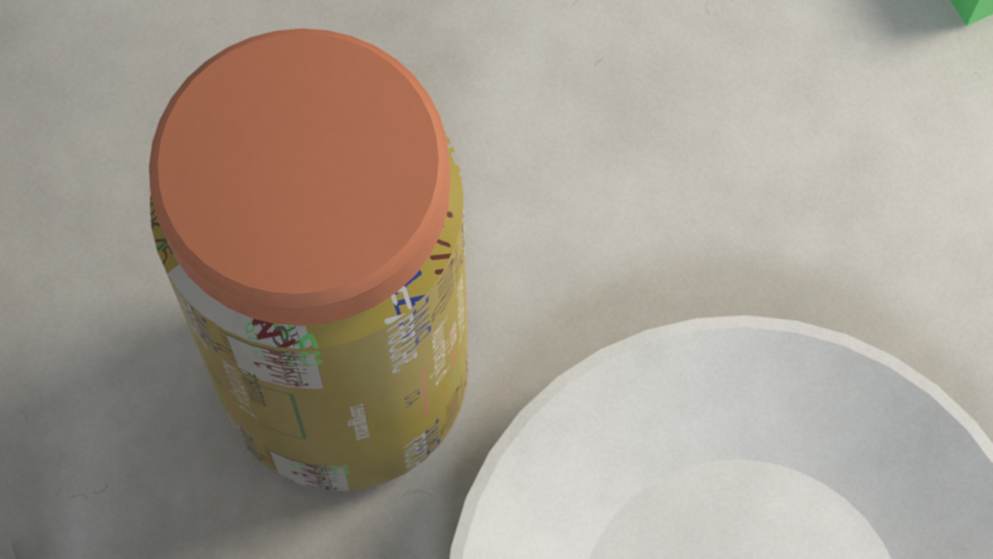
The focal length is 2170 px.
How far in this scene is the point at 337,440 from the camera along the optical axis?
1.595 ft

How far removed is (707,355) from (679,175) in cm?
5.8

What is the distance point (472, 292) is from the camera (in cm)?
55.4

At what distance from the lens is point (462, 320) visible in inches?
19.02

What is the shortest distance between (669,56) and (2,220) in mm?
179

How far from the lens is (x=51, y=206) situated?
1.841 ft

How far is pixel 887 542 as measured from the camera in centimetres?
52.9

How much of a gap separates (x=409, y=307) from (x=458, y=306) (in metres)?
0.044

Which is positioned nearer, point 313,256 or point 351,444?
point 313,256

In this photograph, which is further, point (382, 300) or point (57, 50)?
point (57, 50)

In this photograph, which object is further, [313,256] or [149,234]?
[149,234]

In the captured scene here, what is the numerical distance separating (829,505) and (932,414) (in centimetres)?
3.4

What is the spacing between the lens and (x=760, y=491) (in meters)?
0.533

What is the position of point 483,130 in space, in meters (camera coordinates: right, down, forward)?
(-0.003, -0.039, 0.568)

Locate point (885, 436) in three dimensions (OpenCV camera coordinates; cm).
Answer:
(9.5, 3.8, 52.8)

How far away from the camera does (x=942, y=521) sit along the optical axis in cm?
52.3

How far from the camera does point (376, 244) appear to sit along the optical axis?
1.331ft

